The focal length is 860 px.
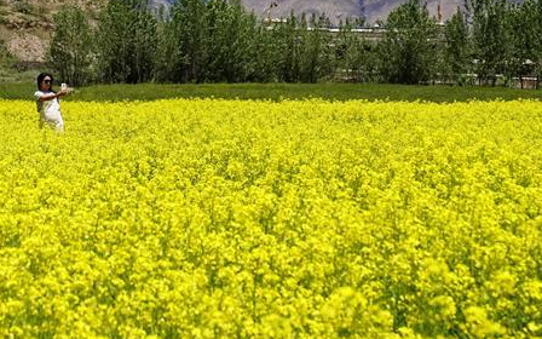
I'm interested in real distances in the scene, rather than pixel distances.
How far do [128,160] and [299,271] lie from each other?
923cm

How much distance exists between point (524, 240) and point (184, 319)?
481cm

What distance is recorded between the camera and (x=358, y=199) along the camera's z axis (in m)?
14.1

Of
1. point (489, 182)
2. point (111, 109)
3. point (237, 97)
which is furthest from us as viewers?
point (237, 97)

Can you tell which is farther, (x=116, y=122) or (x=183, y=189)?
(x=116, y=122)

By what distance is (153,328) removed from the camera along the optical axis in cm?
767

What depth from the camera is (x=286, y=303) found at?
8436 mm

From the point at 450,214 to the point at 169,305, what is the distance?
5.13m

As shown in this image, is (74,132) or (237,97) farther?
(237,97)

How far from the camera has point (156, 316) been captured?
8.11 m

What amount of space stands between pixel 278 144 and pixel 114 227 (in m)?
8.68

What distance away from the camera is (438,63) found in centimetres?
6554

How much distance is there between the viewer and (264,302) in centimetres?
831

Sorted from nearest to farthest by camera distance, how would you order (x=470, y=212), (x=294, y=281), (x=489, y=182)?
1. (x=294, y=281)
2. (x=470, y=212)
3. (x=489, y=182)

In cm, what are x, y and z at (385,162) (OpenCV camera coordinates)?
(229, -14, 1771)

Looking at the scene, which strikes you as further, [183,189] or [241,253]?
[183,189]

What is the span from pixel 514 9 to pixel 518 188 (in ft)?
204

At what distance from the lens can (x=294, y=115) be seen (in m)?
28.2

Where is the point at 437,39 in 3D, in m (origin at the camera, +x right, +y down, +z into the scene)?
(12.77, -10.06, 67.54)

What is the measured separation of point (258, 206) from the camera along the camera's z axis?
1276 centimetres

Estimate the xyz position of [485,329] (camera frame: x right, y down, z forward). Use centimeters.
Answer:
(162, 122, 680)

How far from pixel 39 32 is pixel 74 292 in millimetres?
72179

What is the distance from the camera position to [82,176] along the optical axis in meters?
15.3
